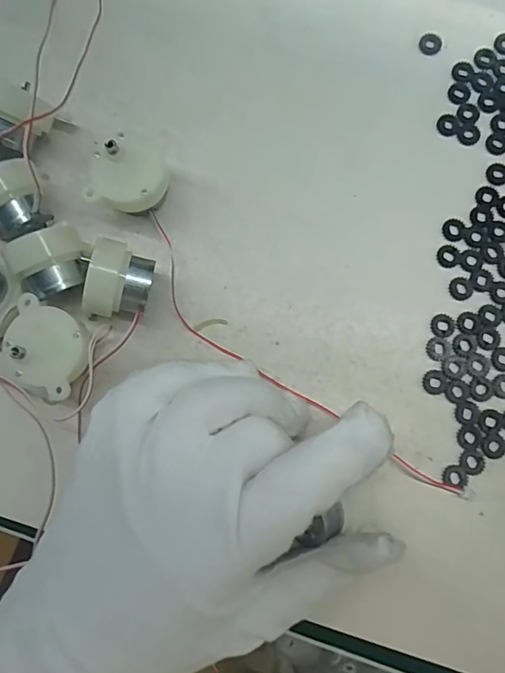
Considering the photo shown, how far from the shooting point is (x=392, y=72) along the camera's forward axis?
0.24 meters

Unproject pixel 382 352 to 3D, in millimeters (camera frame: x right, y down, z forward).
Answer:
(58, 7, 219)

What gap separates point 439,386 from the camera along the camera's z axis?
0.705 feet

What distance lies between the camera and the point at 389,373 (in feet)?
0.71

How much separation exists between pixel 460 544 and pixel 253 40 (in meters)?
0.25

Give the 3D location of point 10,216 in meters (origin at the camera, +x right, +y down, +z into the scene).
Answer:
(-0.102, -0.051, 0.209)

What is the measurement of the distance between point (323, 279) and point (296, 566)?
0.12 metres

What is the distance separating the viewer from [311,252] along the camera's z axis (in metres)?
0.23

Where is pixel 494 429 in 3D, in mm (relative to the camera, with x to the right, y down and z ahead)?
(104, 40, 212)

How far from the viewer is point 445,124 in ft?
0.77

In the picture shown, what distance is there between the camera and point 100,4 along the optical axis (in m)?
0.24

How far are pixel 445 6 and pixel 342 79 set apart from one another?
0.06 meters

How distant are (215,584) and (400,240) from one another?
0.530 ft

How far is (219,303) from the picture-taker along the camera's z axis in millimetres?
224

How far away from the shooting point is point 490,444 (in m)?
0.21

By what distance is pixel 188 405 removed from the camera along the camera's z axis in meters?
0.18

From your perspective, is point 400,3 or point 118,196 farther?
point 400,3

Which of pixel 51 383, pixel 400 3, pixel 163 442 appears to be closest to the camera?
pixel 163 442

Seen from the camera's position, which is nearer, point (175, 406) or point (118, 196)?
point (175, 406)

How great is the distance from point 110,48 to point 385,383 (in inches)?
8.07

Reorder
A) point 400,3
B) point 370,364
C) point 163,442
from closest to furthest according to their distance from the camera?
point 163,442
point 370,364
point 400,3

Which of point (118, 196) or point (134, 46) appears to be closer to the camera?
point (118, 196)

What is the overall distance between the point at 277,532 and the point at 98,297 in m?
0.11
